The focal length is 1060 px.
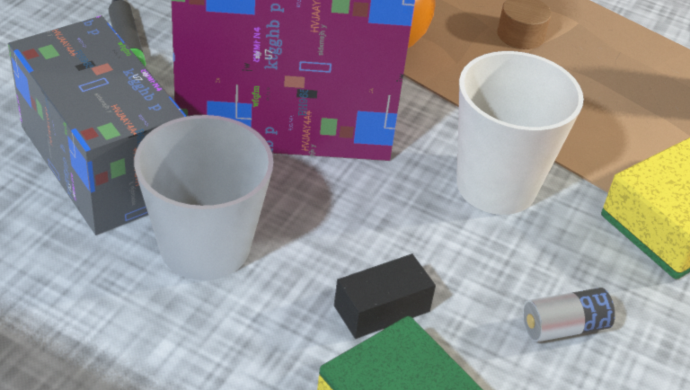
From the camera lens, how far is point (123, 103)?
671 millimetres

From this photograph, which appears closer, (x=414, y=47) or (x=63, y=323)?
(x=63, y=323)

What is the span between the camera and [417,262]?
66.2 cm

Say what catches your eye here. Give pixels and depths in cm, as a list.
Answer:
- sponge [673,203]: 69.9 cm
- cylinder [524,22]: 85.6 cm
- cup [204,177]: 69.1 cm
- block [384,295]: 64.1 cm

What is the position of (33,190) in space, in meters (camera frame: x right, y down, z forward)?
(-0.209, -0.003, 0.715)

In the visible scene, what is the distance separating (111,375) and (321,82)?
0.779 ft

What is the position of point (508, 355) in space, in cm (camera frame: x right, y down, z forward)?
(9.9, 9.8, 65.0)

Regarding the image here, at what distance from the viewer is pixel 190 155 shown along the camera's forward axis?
67.9cm

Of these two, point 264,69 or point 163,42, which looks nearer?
point 264,69

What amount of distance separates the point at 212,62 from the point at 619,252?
0.30m

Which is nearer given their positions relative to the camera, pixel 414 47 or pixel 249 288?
pixel 249 288

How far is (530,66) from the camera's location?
2.379 feet

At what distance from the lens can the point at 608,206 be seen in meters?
0.73

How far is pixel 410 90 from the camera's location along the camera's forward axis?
0.83 meters

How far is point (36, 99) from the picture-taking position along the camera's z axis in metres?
0.69

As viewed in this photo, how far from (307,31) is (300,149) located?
0.10 m

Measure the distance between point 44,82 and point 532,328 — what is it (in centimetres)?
34.4

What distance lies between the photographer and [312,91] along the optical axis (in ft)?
2.36
